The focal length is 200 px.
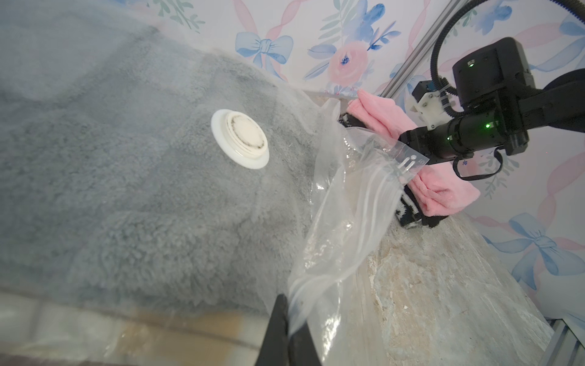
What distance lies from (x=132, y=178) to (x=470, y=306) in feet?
1.870

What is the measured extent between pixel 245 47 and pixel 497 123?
0.477 meters

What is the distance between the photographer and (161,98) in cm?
16.9

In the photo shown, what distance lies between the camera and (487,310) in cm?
40.6

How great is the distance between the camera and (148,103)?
16.1 centimetres

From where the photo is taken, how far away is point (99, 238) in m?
0.100

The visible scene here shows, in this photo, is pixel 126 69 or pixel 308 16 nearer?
pixel 126 69

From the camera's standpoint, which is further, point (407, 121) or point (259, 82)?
point (407, 121)

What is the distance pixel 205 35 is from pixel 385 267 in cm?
55.1

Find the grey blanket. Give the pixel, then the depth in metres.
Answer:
(126, 177), 0.121 metres

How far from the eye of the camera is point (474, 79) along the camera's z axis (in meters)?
0.284

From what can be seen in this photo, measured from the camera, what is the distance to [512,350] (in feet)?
1.236

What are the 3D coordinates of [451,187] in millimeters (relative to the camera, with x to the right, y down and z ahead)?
(331, 2, 415)

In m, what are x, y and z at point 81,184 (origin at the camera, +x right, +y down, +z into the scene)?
(-0.112, -0.001, 0.110)

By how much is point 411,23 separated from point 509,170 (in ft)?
1.495

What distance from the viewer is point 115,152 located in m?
0.128

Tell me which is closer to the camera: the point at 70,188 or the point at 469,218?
the point at 70,188

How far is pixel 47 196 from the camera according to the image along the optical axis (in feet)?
0.334
